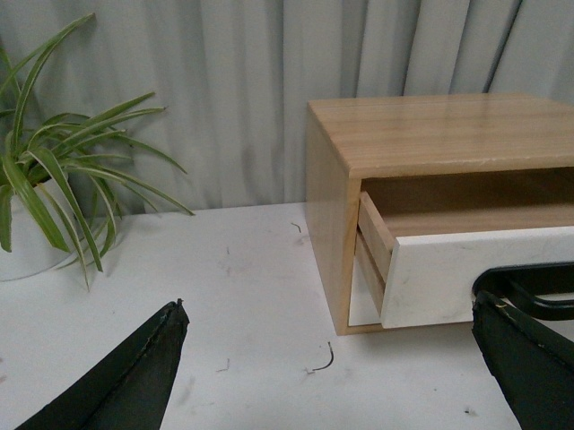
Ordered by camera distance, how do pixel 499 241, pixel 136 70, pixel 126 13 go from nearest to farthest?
pixel 499 241 → pixel 126 13 → pixel 136 70

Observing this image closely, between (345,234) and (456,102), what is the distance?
0.307 meters

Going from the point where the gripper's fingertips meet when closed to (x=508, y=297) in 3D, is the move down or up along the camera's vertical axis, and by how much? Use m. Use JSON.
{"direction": "down", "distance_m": 0.032}

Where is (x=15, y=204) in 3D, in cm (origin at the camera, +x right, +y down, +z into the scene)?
(-33.6, -1.9, 43.9)

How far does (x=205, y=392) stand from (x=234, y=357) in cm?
4.7

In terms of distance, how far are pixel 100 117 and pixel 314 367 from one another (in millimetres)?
464

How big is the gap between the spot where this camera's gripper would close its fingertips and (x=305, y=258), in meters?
0.439

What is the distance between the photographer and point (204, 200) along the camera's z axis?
66.1cm

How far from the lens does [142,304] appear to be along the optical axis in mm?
460

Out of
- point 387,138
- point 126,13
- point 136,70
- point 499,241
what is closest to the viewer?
point 499,241

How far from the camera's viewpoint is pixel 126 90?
20.93 inches

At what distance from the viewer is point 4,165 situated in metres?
0.425

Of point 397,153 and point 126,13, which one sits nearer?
point 397,153

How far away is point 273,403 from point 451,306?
19.0 centimetres

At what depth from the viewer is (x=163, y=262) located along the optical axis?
53.4cm

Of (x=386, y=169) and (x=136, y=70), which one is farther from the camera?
(x=136, y=70)

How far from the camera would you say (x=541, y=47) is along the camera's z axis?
538 mm

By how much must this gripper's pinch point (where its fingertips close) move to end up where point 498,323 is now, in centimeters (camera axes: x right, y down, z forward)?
(4.4, 0.5, -1.3)

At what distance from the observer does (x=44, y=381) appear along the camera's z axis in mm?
365

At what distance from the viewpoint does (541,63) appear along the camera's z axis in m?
0.551

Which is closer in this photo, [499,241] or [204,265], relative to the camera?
[499,241]

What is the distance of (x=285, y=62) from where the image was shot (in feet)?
1.742

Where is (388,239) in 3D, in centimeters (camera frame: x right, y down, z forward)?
(7.2, 1.4, 25.2)

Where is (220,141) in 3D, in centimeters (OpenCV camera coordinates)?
(-11.1, -13.2, 59.7)

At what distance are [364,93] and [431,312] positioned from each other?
412 millimetres

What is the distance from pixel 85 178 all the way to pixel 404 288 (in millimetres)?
545

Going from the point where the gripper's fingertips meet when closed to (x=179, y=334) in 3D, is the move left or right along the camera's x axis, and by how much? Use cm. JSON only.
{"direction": "left", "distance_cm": 3.8}
